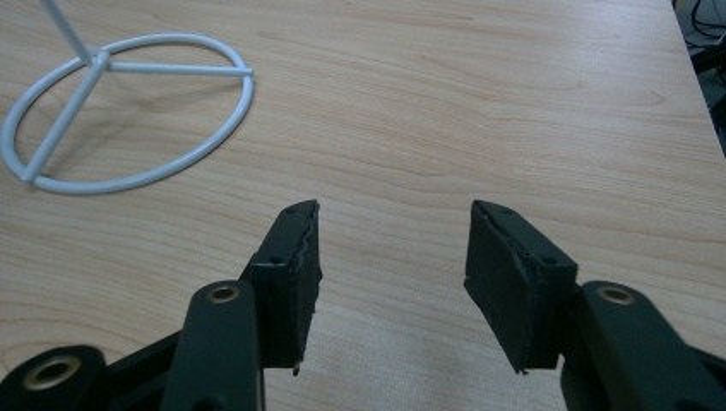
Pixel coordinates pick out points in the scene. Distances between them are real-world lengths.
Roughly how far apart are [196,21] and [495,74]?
216mm

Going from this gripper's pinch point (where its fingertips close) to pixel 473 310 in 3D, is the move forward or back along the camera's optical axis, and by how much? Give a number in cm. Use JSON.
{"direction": "forward", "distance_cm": 2.5}

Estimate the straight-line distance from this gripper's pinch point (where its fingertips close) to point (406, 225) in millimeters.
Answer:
49

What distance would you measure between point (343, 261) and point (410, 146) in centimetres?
7.2

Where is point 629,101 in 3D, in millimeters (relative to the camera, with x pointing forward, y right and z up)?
(204, 148, 57)

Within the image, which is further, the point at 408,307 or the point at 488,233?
the point at 408,307

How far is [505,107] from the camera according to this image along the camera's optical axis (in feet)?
0.67

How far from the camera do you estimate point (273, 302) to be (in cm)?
7.2

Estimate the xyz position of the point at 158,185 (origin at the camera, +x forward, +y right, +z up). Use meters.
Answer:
(0.178, -0.098, 0.009)

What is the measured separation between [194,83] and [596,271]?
234 millimetres

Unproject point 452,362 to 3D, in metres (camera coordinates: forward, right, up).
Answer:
(0.127, 0.031, -0.054)

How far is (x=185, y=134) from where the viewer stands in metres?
0.20

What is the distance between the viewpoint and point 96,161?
0.620 ft

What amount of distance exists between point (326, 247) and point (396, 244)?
0.03 metres

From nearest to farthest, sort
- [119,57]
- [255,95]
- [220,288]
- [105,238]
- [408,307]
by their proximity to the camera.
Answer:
[220,288], [408,307], [105,238], [255,95], [119,57]

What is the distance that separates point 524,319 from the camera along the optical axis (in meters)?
0.07

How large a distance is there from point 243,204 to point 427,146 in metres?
0.09

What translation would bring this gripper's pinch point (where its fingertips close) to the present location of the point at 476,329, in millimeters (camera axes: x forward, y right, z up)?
(21, 32, -38)

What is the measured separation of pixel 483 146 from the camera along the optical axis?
18.7 centimetres

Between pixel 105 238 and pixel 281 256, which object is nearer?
pixel 281 256

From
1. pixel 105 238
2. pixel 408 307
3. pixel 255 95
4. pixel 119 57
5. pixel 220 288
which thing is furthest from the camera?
pixel 119 57

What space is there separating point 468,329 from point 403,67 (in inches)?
6.36

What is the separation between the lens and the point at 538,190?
0.17 m

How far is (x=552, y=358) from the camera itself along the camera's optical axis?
2.89 inches

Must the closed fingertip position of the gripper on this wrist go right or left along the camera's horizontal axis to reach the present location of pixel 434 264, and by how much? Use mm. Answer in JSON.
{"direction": "right", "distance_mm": 20}

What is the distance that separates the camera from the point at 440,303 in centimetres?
13.9

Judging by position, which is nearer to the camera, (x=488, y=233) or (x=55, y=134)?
(x=488, y=233)
